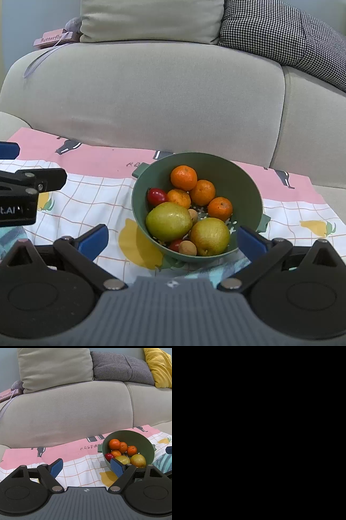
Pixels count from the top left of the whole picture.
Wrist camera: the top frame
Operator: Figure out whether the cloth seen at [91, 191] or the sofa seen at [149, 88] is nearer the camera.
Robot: The cloth
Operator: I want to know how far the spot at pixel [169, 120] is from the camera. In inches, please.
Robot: 18.7 in
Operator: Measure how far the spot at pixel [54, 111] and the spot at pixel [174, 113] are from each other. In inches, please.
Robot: 14.3 in
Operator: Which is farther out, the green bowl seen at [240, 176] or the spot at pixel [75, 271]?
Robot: The green bowl seen at [240, 176]
